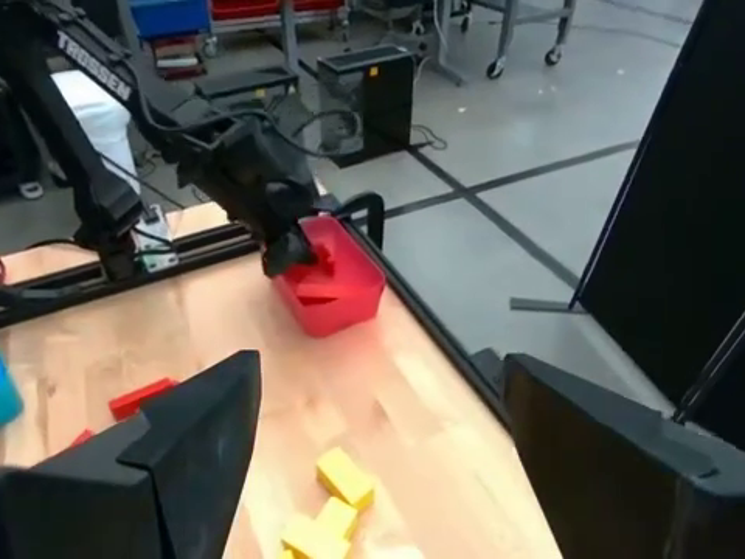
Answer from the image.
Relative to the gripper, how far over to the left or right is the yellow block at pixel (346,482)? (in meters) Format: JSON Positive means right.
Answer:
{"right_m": -0.005}
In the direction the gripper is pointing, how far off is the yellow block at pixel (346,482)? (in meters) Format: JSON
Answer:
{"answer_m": 0.313}
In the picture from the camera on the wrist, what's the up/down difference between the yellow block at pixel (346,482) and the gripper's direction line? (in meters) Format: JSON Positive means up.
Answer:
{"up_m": -0.316}
